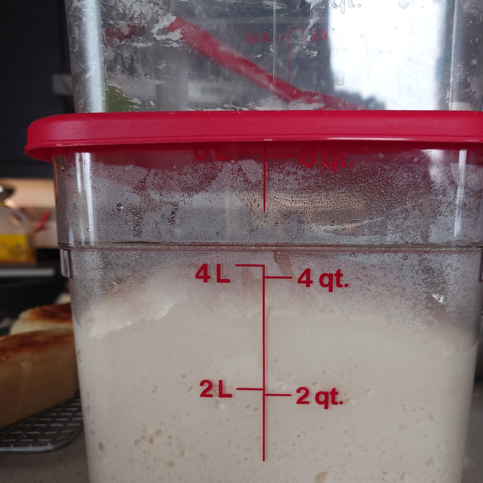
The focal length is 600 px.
Q1. depth from camera for the red lid in background at 273,129
I need it in inches.
A1. 10.3 inches

Q2. Estimate the physical length of the measurement marking at 263,343 from the picture. I need it in inches.
A2. 3.6 inches

Q3. Could you estimate how far the sourdough starter at 302,441 is from the camera? I need it in inches.
A3. 11.4 inches

Q4. What is the Euclidean distance between the clear plastic container at 275,303 and the measurement marking at 263,343? I need it in inches.
A4. 0.8 inches

